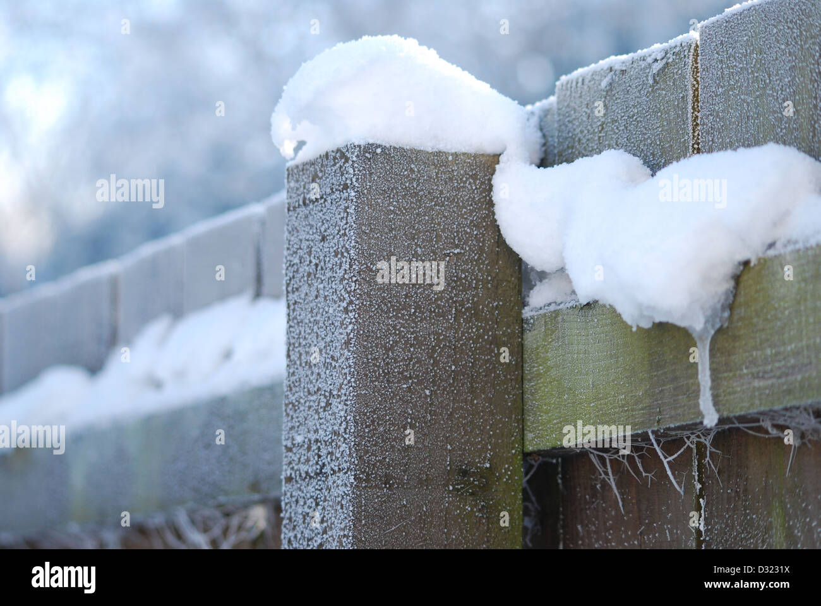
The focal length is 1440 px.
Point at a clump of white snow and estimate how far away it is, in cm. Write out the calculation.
Location: (396, 105)
Endpoints: (283, 93), (534, 120)
Apparent size = sqrt((534 - 283)**2 + (120 - 93)**2) = 252 px
Real size ~ 14.1 cm
Depth = focal length * real size / apparent size = 1440 * 14.1 / 252 = 80.6 cm
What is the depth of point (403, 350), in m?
0.779
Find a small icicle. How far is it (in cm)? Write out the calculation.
Location: (705, 355)
Endpoints: (705, 425), (724, 292)
Apparent size = sqrt((724 - 705)**2 + (425 - 292)**2) = 134 px
Real size ~ 6.4 cm
Depth = focal length * real size / apparent size = 1440 * 6.4 / 134 = 68.8 cm
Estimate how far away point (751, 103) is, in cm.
71.1
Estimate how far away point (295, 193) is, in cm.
83.9
